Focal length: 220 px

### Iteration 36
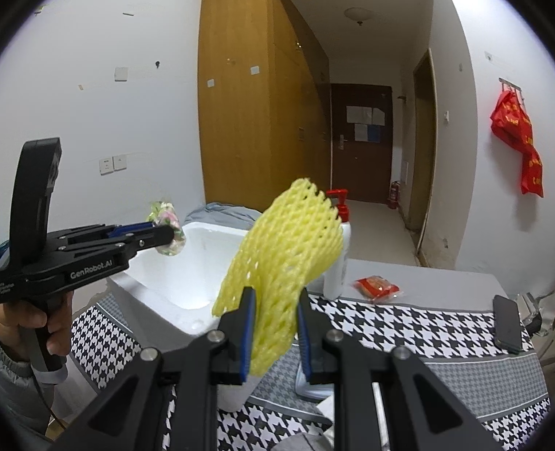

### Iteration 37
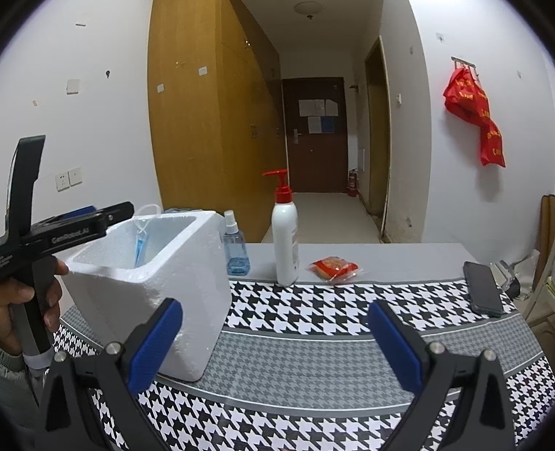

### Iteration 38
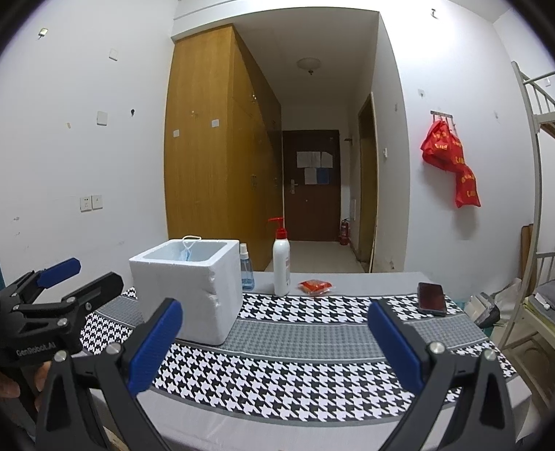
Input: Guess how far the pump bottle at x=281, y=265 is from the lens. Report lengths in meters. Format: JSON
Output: {"result_m": 0.543}
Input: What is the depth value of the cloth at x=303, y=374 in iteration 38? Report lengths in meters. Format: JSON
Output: {"result_m": 0.288}
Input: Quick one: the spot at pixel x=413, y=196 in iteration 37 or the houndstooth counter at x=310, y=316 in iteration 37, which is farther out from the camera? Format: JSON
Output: {"result": "spot at pixel x=413, y=196 in iteration 37"}
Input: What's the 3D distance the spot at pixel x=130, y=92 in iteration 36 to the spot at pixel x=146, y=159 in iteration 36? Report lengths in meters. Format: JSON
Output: {"result_m": 0.442}
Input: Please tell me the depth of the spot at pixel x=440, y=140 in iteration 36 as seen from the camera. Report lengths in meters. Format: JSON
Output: {"result_m": 1.404}
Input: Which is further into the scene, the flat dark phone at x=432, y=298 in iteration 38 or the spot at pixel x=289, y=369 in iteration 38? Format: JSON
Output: {"result": "flat dark phone at x=432, y=298 in iteration 38"}
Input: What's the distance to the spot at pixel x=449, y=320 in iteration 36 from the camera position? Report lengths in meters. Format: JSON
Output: {"result_m": 0.295}
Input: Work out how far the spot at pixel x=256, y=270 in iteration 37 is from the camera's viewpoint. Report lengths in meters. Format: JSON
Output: {"result_m": 0.450}
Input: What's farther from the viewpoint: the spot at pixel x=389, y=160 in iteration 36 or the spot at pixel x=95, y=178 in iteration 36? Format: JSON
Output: {"result": "spot at pixel x=389, y=160 in iteration 36"}
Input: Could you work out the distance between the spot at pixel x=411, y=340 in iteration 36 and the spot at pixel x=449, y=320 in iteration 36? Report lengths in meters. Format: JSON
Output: {"result_m": 0.107}
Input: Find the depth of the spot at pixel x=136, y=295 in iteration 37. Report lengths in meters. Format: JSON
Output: {"result_m": 0.156}
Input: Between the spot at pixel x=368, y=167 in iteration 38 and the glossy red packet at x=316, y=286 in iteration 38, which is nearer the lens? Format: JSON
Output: {"result": "glossy red packet at x=316, y=286 in iteration 38"}
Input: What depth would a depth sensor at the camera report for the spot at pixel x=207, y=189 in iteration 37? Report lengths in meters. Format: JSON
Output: {"result_m": 1.488}
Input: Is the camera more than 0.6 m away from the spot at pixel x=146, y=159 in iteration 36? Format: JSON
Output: {"result": true}
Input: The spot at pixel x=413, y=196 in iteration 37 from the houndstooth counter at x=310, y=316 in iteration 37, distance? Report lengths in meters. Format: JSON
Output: {"result_m": 1.407}
